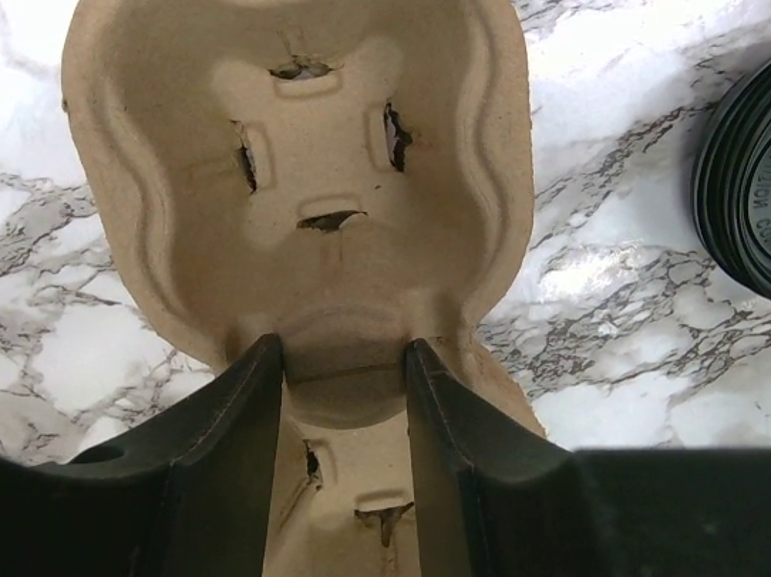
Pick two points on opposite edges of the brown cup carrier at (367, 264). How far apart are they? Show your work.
Physical size ≈ 10.1 cm
Opposite edges: (121, 273), (520, 259)
Size in the image = √((520 - 121)² + (273 - 259)²) = 399 px
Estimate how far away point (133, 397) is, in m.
0.23
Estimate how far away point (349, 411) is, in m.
0.15
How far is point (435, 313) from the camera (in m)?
0.15
